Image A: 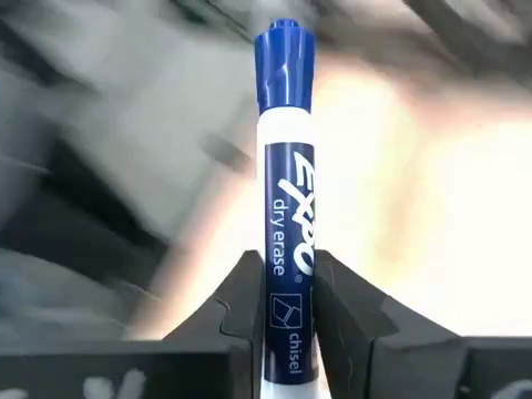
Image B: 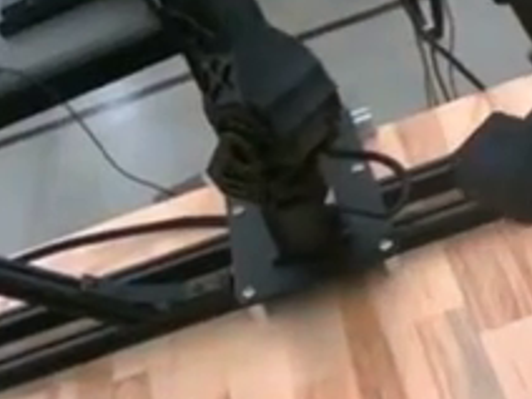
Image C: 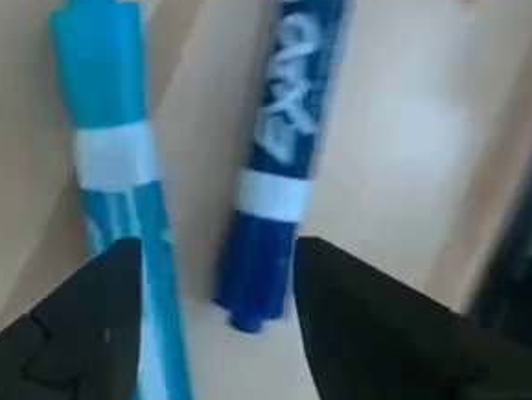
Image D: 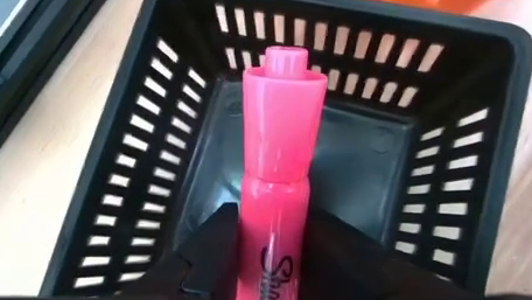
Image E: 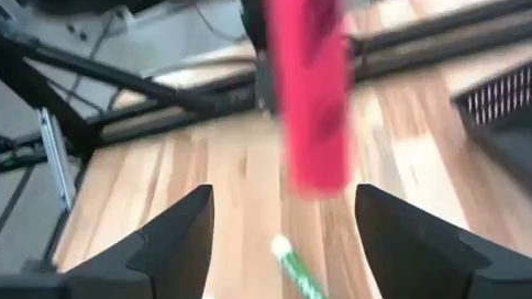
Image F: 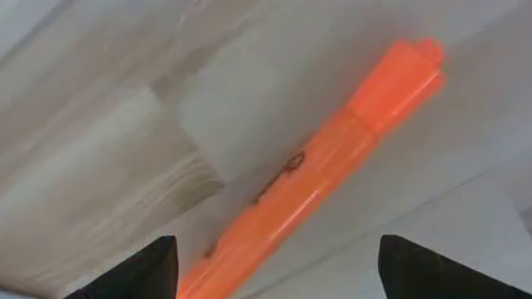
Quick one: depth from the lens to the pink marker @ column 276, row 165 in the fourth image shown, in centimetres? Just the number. 8.3
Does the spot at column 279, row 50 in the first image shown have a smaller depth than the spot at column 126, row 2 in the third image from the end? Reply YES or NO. YES
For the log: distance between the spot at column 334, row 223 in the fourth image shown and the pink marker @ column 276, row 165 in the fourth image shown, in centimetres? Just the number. 2.2
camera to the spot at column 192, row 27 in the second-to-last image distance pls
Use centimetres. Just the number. 240.8
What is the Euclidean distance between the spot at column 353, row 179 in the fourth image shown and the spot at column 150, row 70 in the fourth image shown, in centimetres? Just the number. 8.8
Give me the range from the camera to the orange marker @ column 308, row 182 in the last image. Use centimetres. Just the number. 13.1
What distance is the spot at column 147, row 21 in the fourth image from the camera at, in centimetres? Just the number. 11.9
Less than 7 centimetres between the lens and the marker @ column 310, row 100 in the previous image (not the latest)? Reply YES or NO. NO
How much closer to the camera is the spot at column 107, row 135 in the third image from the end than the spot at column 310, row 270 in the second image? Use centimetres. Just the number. 48.9
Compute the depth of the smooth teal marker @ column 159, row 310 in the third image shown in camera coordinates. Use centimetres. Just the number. 12.6
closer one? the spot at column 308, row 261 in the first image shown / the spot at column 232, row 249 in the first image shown spot at column 308, row 261 in the first image shown
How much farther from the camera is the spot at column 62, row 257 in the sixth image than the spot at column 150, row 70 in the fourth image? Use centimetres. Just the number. 3.6
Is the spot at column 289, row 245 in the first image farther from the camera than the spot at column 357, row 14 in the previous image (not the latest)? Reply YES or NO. NO
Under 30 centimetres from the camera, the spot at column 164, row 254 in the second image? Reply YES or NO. NO
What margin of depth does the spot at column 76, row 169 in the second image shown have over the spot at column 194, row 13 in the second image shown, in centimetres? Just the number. 210.1
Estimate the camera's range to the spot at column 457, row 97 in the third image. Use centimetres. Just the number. 18.8
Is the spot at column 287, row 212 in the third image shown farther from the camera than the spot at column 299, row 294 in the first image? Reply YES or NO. YES
